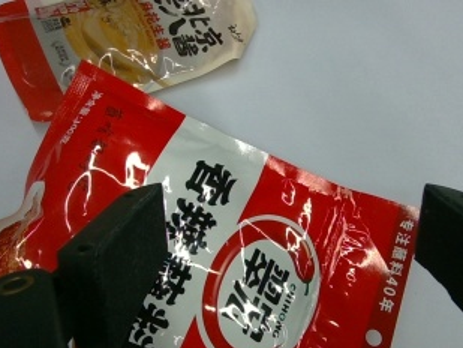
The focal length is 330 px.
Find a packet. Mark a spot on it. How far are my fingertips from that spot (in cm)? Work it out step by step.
Where the fingertips would meet: at (288, 198), depth ≈ 11.2 cm
Packet: at (159, 41), depth ≈ 20.8 cm
Ahead = object depth - fingertip depth = 20.8 - 11.2 = 9.6 cm
Right of the fingertips ≈ -7.5 cm
Down from the fingertips ≈ -9.5 cm
Total distance = √(ahead² + right² + down²) = √(9.6² + (-7.5)² + (-9.5)²) = 15.4 cm
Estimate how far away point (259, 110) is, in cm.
22.1
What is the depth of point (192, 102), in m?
0.21
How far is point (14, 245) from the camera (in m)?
0.15
